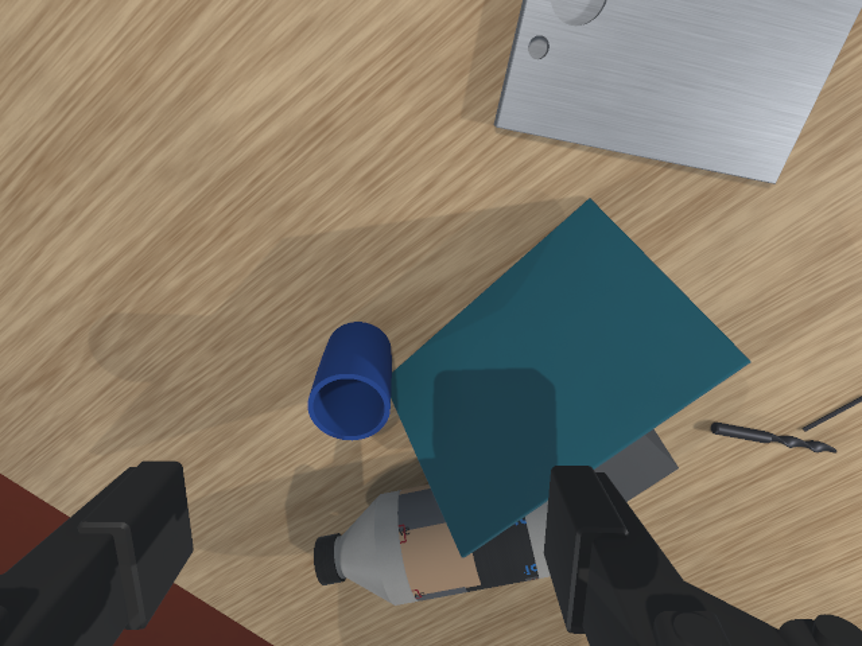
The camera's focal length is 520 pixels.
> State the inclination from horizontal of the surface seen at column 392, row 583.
About 13 deg.
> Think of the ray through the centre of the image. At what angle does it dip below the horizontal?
About 62 deg.
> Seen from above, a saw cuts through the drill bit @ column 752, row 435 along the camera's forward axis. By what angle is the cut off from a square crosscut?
About 14 deg.
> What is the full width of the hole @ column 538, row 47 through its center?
About 1.0 centimeters.
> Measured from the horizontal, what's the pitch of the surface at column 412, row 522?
About 69 deg.
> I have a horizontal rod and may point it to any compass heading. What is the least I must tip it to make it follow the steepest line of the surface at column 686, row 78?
About 0 deg.
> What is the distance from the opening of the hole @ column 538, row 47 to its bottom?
About 0.4 centimeters.
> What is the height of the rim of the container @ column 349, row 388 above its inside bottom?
About 5.5 centimeters.
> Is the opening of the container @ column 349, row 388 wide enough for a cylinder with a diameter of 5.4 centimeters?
No.
